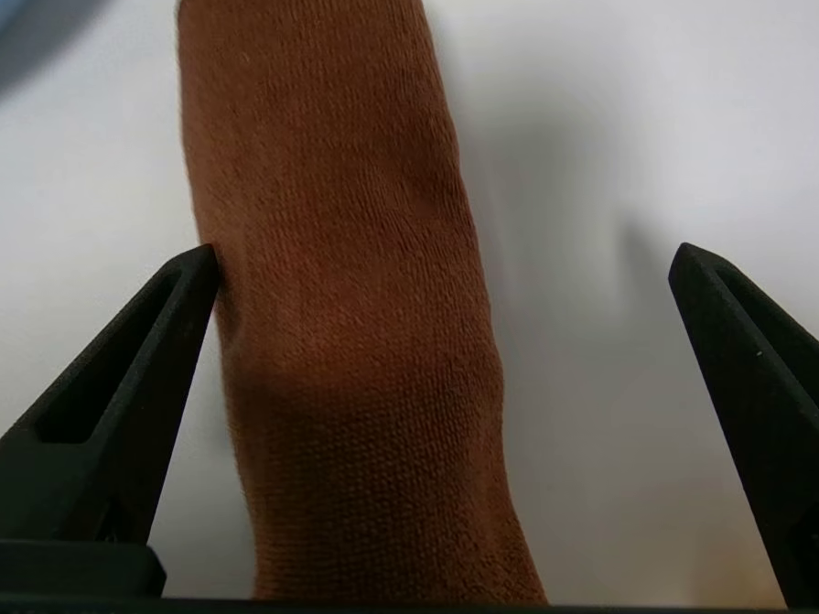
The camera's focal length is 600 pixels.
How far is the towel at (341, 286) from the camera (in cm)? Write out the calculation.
Actual span ≈ 5.6 cm
Edges: (216, 306), (481, 264)
Span in the image = sqrt((481 - 216)^2 + (306 - 264)^2) = 268 px
Depth = focal length * actual span / span in the image = 600 * 5.6 / 268 = 12.5 cm
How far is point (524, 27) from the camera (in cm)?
19.5
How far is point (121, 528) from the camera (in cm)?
7.6
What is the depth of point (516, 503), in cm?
16.9
